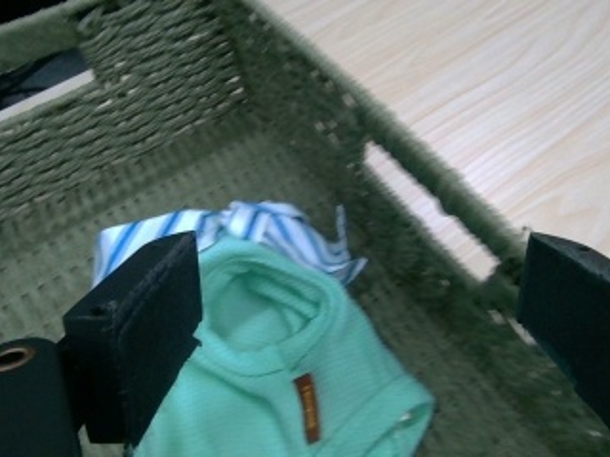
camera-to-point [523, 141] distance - 30.0 centimetres
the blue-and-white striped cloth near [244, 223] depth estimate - 22.5 centimetres
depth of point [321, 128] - 22.4 centimetres
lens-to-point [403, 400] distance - 19.6 centimetres
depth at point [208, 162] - 30.6 centimetres
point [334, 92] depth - 18.3 centimetres
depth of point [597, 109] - 31.1 centimetres
